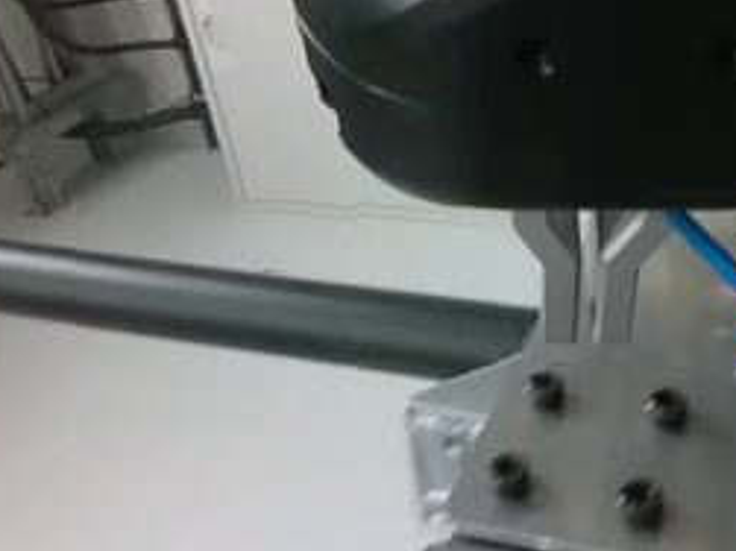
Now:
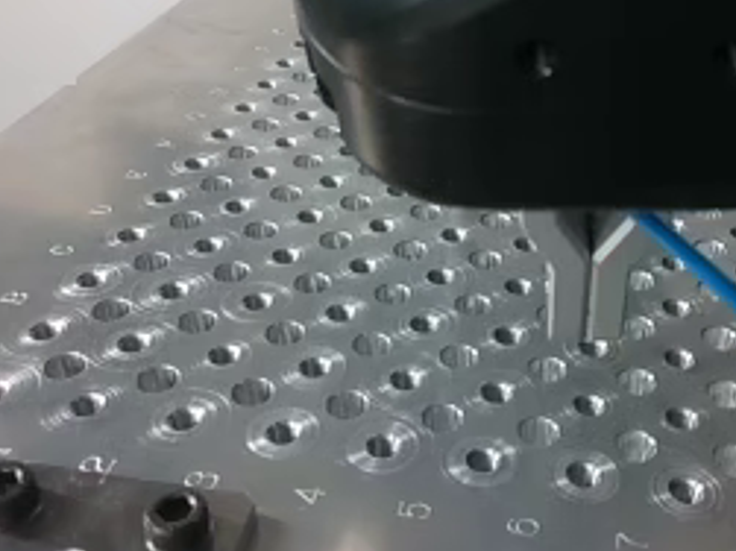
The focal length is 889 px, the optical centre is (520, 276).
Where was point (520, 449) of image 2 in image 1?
out of view
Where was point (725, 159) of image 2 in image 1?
on the gripper
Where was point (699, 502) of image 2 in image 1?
out of view
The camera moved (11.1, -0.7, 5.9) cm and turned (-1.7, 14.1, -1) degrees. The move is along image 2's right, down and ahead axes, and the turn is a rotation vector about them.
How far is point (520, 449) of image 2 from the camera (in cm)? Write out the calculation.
Match in image 1: out of view, so can't triangulate
Depth ≈ 17.9 cm
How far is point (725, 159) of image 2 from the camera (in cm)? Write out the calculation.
Match in image 1: it moves with the camera, so can't triangulate
Depth ≈ 8.8 cm
